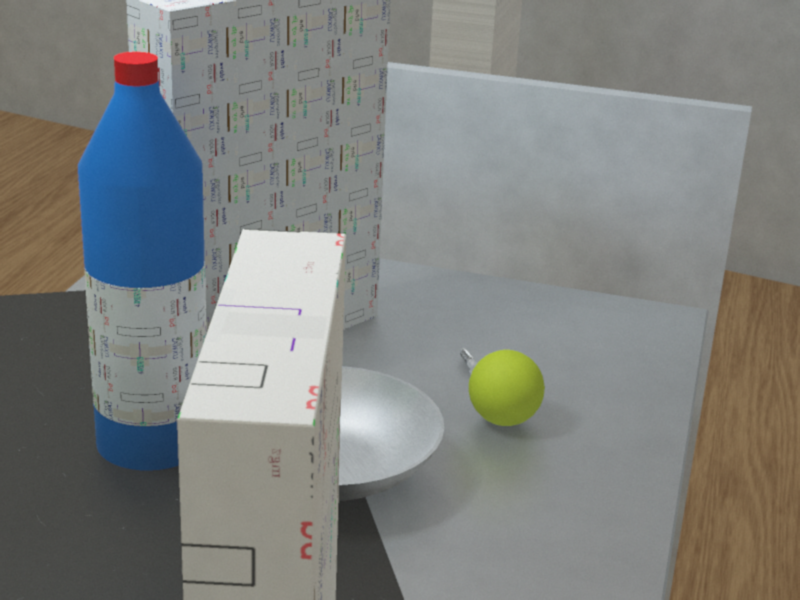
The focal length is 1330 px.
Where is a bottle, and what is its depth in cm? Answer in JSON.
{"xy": [142, 268], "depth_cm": 94.1}
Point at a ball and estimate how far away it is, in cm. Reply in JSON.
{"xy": [506, 387], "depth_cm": 106.1}
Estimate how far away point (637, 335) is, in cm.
125.6
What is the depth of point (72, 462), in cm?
102.1
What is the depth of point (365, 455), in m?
1.04
